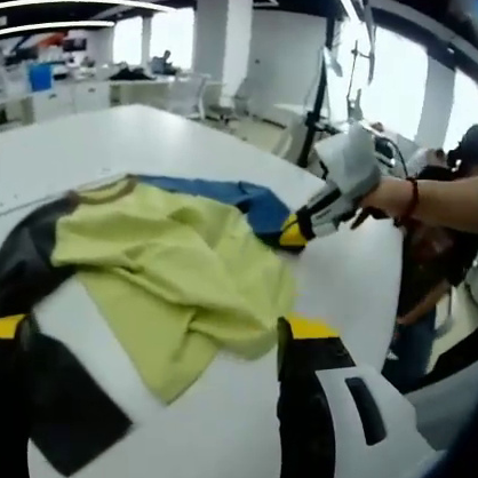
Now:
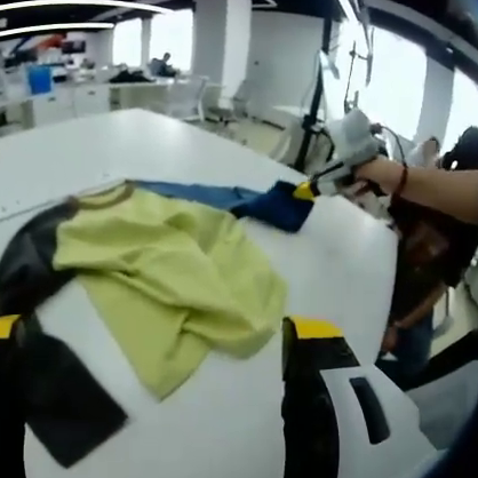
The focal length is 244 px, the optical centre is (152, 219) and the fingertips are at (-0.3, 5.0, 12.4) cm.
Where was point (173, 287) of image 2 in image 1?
[177, 284]
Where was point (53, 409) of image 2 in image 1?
[53, 412]
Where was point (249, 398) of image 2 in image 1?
[259, 400]
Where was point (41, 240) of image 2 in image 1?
[40, 235]
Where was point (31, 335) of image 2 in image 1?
[33, 336]
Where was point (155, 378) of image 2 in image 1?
[161, 381]
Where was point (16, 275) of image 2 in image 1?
[13, 271]
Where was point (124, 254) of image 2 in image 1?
[126, 249]
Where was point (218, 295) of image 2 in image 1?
[225, 292]
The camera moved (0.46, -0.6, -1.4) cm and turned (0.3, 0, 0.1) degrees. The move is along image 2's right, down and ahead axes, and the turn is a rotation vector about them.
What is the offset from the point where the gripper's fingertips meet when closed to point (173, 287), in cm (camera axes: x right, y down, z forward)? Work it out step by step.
Same point in image 1: (177, 284)
Lens distortion: small
Without the rotation = (177, 284) rotated by (-0.3, 0, -0.1) degrees = (177, 285)
Parallax in x = 177 − 173 = 4 px, too small to triangulate
Depth ≈ 26.5 cm
Right of the camera ≈ 2.4 cm
Down from the camera ≈ 7.6 cm
Offset = (right, down, depth) − fingertips = (2.4, 7.6, 26.5) − (-0.3, 5.0, 12.4) = (2.7, 2.6, 14.1) cm
Between the fingers? no
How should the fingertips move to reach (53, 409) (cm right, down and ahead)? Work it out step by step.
Same point in image 1: (53, 412)
Lens distortion: too large to triangulate
Depth ≈ 15.7 cm
Right of the camera ≈ -9.0 cm
Down from the camera ≈ 17.4 cm
Offset = (right, down, depth) − fingertips = (-9.0, 17.4, 15.7) − (-0.3, 5.0, 12.4) = (-8.7, 12.4, 3.3) cm
Between the fingers? no
